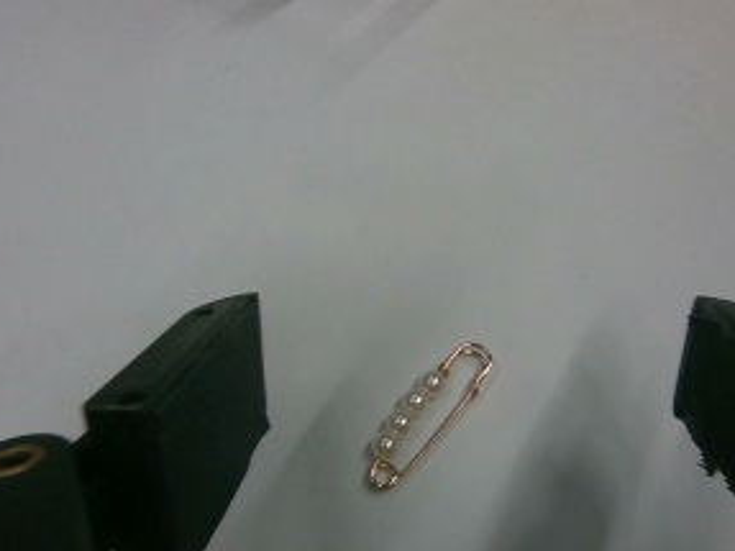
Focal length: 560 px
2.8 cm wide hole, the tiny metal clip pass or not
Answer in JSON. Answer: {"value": true}
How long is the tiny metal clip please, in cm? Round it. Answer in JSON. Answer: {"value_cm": 4}
